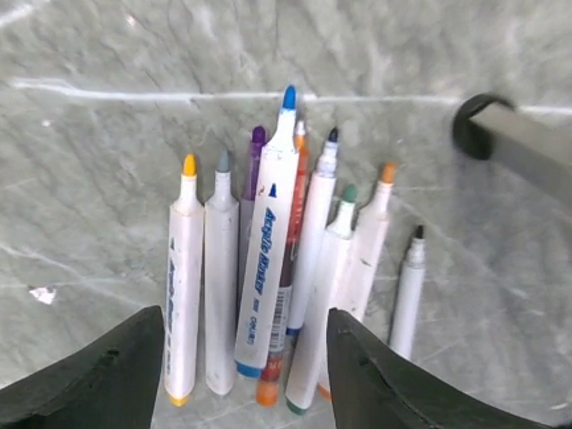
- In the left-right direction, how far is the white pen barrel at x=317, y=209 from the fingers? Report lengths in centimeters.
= right by 2.6
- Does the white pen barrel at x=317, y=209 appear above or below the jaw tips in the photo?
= Above
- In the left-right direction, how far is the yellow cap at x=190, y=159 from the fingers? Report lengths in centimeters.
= left by 1.9
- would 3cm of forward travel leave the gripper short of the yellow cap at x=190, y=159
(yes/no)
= Yes
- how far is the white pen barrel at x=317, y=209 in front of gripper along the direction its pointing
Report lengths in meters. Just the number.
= 0.055
